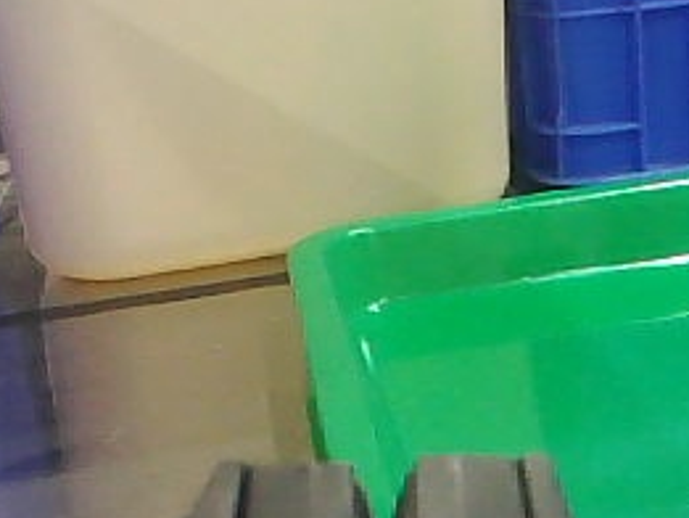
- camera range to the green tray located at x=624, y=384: 40.7 cm
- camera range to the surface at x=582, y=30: 58.3 cm
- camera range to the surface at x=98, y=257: 56.2 cm
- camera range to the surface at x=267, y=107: 54.6 cm
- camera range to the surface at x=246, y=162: 55.3 cm
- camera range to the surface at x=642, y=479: 34.6 cm
